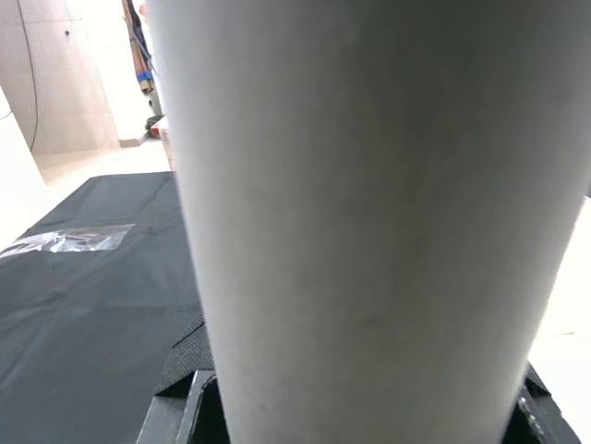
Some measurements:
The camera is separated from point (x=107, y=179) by 59.3 cm.
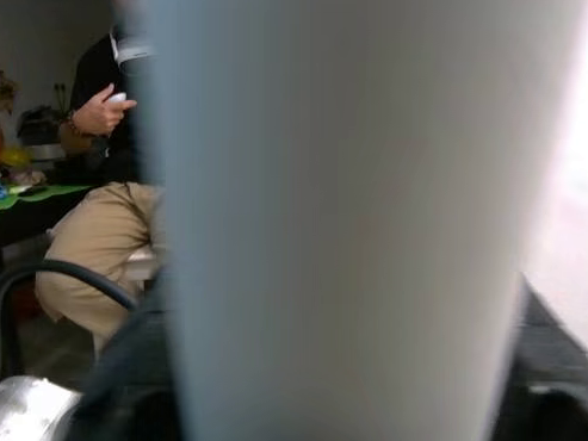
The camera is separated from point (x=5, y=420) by 26.3 cm.
